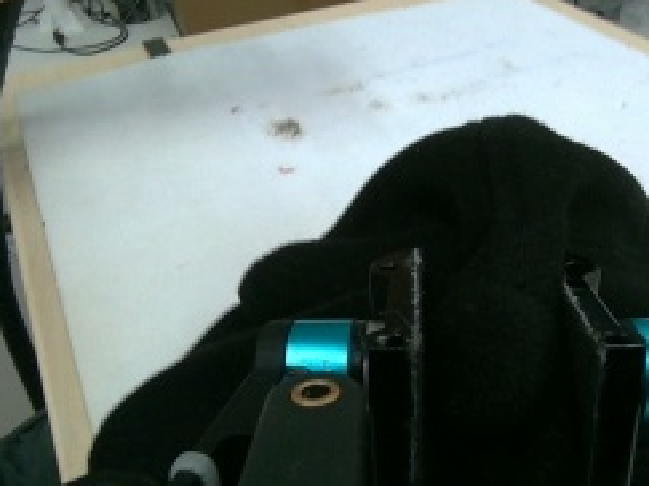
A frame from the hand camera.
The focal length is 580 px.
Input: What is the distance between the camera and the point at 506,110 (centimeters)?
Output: Somewhere near 44.2 centimeters.
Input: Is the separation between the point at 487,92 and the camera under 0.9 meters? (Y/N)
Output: Y
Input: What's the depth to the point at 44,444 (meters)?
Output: Roughly 0.421 meters.
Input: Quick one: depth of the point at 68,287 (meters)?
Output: About 0.338 meters.
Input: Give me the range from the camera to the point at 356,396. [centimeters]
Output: The camera is 6.6 centimeters from the point at 356,396.
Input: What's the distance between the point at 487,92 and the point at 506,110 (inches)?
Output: The distance is about 1.3 inches.
